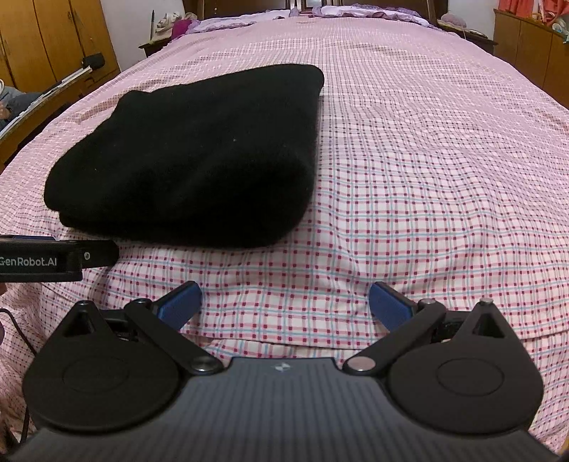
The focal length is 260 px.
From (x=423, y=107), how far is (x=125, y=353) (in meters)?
0.372

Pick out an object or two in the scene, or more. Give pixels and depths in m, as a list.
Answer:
- pink checked bedspread (427,178): 0.176 m

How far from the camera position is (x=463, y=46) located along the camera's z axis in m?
0.748

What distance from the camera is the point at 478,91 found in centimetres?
34.4

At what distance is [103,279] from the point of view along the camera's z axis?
163 mm

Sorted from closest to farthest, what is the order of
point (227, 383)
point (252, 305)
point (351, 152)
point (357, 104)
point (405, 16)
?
point (227, 383) → point (252, 305) → point (351, 152) → point (357, 104) → point (405, 16)

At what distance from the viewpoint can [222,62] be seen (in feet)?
1.636

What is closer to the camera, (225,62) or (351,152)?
(351,152)

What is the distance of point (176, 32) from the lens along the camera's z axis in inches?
58.43

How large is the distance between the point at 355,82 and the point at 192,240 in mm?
328

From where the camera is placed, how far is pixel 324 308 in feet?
0.501

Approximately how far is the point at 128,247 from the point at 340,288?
0.152 metres

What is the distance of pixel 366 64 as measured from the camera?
0.407 m

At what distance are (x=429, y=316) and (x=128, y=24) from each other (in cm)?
301.5

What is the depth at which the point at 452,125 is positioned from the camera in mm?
255

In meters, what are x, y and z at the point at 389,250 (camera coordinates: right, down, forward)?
(0.067, 0.017, 0.158)

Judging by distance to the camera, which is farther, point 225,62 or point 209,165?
point 225,62

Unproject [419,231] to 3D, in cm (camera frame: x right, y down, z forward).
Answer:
(8.8, 0.6, 15.8)
